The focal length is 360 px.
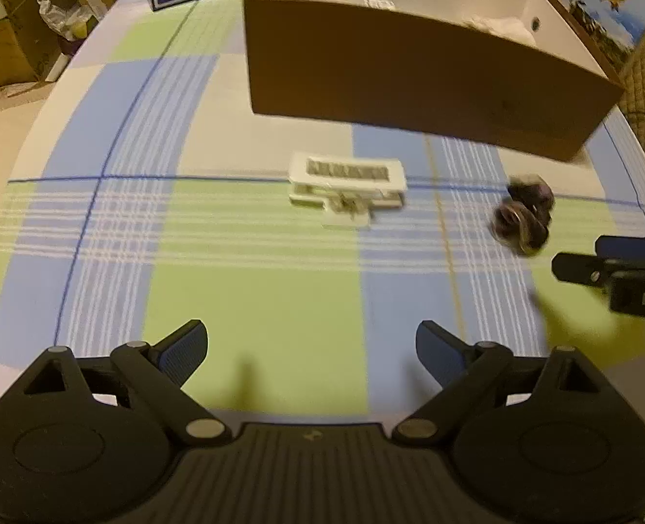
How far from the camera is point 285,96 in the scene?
0.28 meters

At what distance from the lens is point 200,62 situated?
1.084 feet

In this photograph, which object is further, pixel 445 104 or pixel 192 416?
pixel 445 104

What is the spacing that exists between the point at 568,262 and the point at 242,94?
307mm

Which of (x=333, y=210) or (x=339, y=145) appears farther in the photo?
(x=339, y=145)

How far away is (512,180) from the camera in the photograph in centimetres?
26.2

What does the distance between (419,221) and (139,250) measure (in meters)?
0.21

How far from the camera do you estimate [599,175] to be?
321 mm

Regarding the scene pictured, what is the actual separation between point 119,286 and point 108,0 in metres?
0.95

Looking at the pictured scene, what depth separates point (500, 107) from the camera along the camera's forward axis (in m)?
0.27

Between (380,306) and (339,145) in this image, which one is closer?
(380,306)

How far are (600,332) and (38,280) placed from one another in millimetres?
469

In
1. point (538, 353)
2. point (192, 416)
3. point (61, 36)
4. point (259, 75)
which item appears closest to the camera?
point (192, 416)

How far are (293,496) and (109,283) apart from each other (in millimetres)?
237

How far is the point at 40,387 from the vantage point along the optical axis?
0.215 feet

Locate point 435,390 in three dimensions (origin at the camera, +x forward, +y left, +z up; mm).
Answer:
(221, -74, -85)

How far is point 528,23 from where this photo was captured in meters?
0.36

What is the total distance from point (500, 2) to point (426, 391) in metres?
0.49

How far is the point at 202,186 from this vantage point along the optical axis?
27.0 centimetres

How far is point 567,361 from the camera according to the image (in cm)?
7.8

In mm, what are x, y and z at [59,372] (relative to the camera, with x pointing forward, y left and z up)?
(74, 69, -31)

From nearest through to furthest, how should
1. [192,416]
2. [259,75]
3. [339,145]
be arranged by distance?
[192,416]
[259,75]
[339,145]

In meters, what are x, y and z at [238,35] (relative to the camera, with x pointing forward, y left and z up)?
(0.356, 0.097, 0.264)
